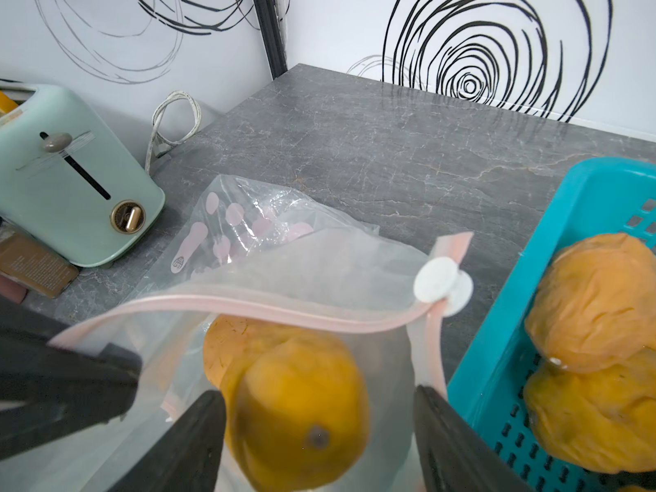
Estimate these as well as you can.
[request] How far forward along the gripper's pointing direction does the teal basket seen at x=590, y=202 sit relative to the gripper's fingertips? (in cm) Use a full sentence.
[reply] Counting only the direction the gripper points, the teal basket seen at x=590, y=202 is ahead of the jaw tips by 14.0 cm.
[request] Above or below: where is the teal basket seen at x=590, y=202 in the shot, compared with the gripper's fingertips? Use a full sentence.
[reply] In the shot, the teal basket seen at x=590, y=202 is above the gripper's fingertips.
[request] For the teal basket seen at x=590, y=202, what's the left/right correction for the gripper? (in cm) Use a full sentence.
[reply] The lateral move that lines the hand up with the teal basket seen at x=590, y=202 is 20.5 cm to the right.
